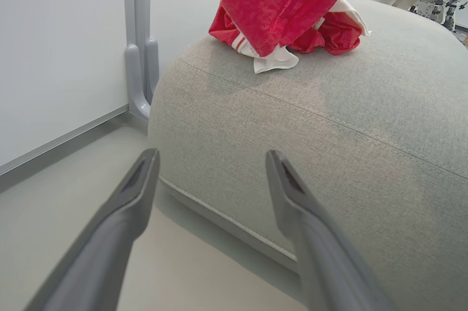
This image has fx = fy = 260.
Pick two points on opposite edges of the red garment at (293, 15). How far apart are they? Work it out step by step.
True size ≈ 19.2 cm
Edges: (215, 15), (358, 15)
Size in the image = 358 − 215 = 143 px
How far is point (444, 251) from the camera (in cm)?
27.8
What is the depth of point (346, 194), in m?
0.307
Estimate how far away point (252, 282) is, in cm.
47.5
